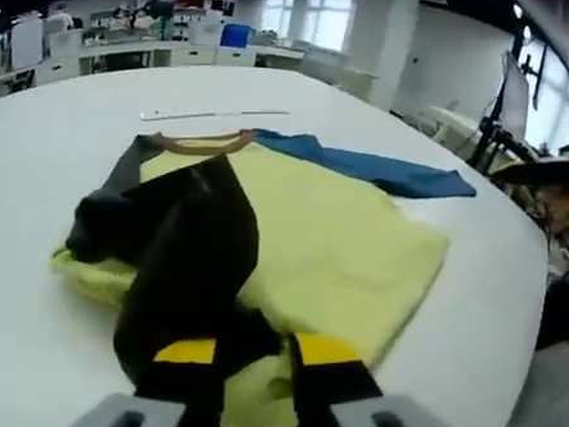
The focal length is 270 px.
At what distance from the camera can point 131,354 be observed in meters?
0.091

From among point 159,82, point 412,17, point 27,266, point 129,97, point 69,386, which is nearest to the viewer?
point 69,386

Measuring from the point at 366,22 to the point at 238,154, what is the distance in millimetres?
4834

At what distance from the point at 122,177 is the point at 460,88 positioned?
5.282 meters

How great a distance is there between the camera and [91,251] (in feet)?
0.462

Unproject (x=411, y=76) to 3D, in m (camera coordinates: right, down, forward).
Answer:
(2.522, -2.652, 4.348)

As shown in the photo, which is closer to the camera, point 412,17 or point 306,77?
point 306,77

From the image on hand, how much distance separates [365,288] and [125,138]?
35.4 cm

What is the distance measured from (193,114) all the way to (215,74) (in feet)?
1.427

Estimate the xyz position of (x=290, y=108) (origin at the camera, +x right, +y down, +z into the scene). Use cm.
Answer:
(1.8, -23.5, 57.3)

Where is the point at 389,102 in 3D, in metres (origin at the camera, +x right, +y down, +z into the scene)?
(1.922, -1.977, 4.321)

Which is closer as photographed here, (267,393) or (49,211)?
(267,393)

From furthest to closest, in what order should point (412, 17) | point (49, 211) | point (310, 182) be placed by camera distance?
point (412, 17) → point (310, 182) → point (49, 211)

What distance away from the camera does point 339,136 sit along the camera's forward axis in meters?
0.486

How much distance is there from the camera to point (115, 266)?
14.5 centimetres

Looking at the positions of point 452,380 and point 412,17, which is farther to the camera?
point 412,17

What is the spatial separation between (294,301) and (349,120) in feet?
1.749

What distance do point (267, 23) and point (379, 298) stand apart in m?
7.464

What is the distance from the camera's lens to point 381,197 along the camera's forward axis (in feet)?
1.032

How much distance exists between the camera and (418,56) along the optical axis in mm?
4090

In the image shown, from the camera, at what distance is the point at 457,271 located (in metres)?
0.251

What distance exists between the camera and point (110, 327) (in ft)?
0.429

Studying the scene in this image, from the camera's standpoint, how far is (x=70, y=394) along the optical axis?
0.290 ft
